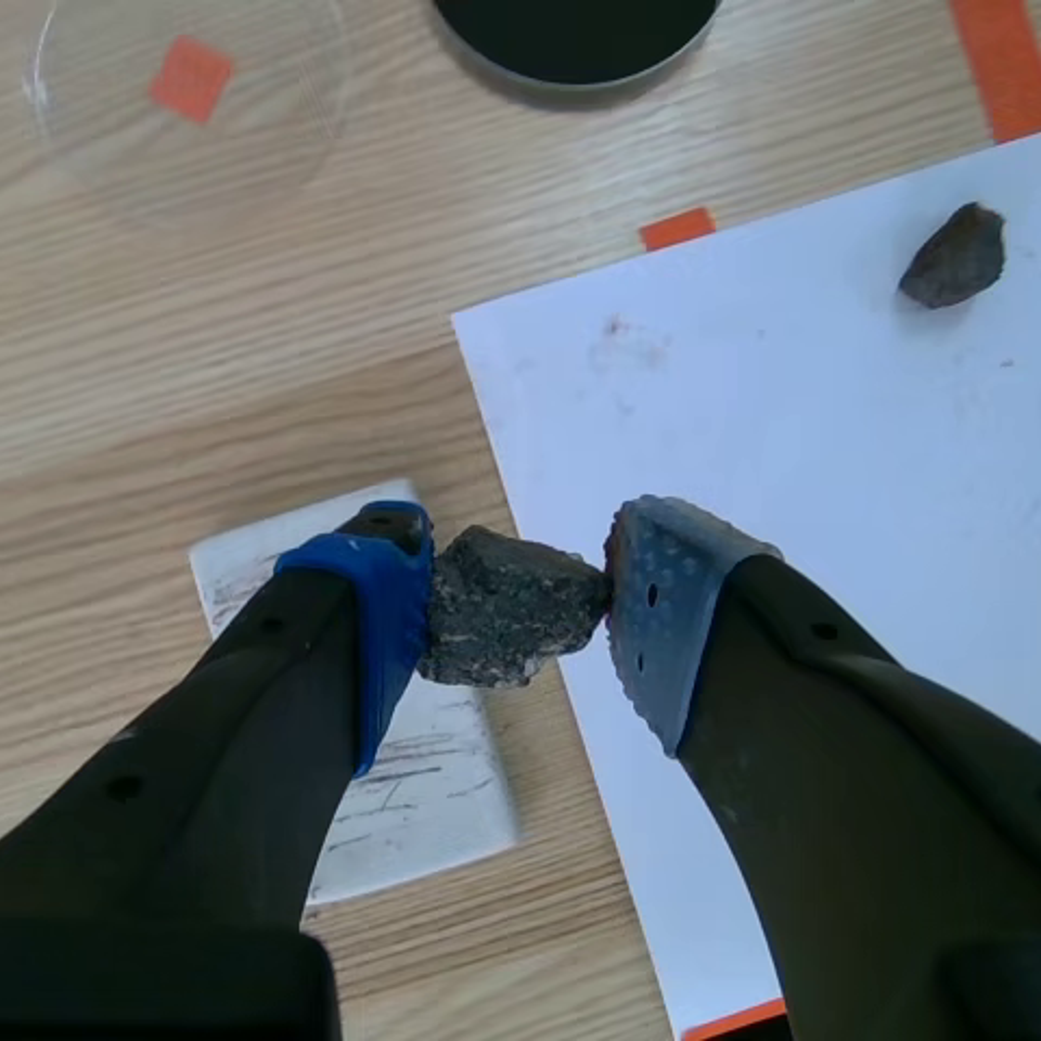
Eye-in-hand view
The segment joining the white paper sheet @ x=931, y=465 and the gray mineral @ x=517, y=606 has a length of 16 centimetres.
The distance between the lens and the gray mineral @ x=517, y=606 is 13 centimetres.
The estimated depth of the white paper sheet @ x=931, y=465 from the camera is 23 centimetres.
